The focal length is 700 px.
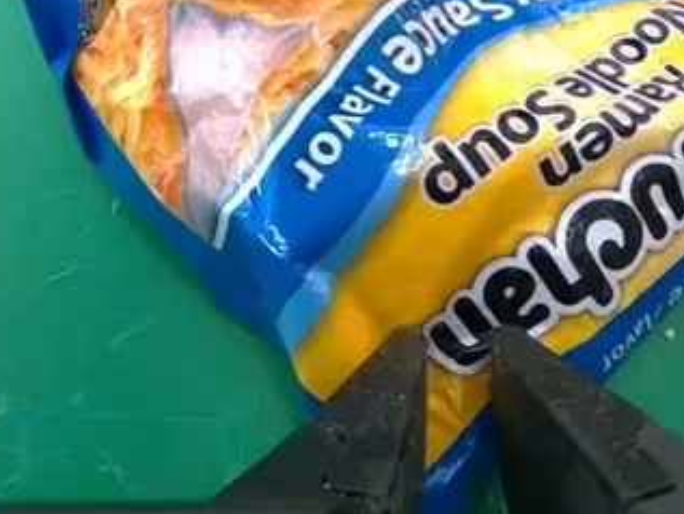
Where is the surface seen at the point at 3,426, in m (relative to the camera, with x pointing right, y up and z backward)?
(-0.050, -0.025, -0.107)

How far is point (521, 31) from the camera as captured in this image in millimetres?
108

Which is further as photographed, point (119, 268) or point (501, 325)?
point (119, 268)

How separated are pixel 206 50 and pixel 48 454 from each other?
2.55 inches

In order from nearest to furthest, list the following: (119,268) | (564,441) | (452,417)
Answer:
(564,441) < (452,417) < (119,268)

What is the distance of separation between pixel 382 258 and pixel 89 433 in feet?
0.168

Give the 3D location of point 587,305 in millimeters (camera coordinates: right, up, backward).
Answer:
(35, -7, -98)

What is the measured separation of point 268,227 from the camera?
0.324ft

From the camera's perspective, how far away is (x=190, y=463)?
4.17 inches

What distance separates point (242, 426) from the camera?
108mm

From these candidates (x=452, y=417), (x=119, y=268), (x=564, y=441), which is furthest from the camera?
(x=119, y=268)

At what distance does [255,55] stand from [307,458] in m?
0.066

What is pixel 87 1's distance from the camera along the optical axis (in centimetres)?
11.8

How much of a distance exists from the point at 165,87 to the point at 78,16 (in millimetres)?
23

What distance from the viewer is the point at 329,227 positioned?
0.097m

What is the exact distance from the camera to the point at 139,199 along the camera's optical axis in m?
0.115

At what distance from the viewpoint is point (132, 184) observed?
114mm

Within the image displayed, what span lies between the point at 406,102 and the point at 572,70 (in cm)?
2.7

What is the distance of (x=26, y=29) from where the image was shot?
137 millimetres

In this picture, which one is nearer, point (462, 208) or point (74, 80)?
point (462, 208)

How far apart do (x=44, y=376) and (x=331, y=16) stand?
0.071 metres

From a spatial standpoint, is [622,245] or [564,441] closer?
[564,441]

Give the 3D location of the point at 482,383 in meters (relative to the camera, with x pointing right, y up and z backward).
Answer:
(0.020, -0.018, -0.097)
